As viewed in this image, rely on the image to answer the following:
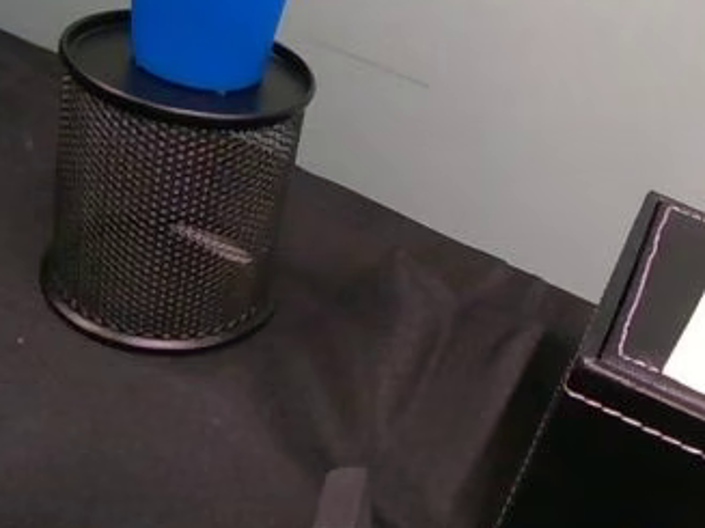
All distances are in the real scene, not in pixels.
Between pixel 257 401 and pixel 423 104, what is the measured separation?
47.9 cm

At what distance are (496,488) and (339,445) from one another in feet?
0.186

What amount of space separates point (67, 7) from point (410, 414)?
0.692 metres

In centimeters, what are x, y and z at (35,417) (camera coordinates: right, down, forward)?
(-9.7, 4.7, 28.5)

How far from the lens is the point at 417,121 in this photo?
2.459 feet

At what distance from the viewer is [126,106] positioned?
26.7cm

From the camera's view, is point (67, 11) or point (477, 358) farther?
point (67, 11)

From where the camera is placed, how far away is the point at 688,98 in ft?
2.083

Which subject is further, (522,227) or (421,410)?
(522,227)

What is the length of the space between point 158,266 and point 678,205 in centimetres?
18.7

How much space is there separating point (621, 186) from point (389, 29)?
24.0cm

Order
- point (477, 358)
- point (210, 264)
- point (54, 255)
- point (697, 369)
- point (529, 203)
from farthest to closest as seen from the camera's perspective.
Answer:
point (529, 203) → point (477, 358) → point (54, 255) → point (210, 264) → point (697, 369)

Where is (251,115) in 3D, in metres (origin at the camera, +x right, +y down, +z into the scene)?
(-0.031, -0.048, 0.275)

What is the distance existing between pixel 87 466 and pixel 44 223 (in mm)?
131

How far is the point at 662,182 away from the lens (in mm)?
674

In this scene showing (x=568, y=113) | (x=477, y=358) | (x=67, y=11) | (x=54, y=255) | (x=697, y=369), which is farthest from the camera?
(x=67, y=11)

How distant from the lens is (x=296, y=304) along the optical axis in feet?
1.178

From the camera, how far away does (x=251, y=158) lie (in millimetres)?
284

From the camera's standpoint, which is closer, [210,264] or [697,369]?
[697,369]

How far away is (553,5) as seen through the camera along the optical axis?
25.60 inches

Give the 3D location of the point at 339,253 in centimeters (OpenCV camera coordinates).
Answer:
(-0.5, -0.5, 39.6)

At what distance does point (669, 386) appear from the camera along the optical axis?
0.680 ft

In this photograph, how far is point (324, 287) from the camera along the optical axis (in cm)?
37.1
